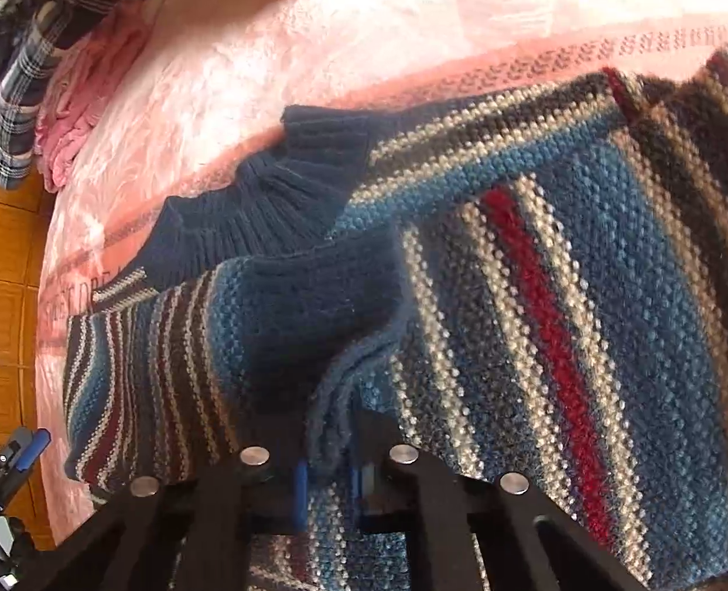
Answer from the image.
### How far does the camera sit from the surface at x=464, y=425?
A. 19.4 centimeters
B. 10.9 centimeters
B. 10.9 centimeters

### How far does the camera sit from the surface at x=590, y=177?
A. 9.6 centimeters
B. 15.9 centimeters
A. 9.6 centimeters

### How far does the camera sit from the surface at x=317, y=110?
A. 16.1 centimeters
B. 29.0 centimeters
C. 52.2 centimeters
A. 16.1 centimeters

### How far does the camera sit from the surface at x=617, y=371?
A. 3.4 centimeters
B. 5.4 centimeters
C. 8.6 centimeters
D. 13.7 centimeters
C. 8.6 centimeters

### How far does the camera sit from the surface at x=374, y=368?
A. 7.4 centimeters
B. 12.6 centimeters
B. 12.6 centimeters

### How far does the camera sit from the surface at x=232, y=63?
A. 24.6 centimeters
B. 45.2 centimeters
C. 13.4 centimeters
A. 24.6 centimeters

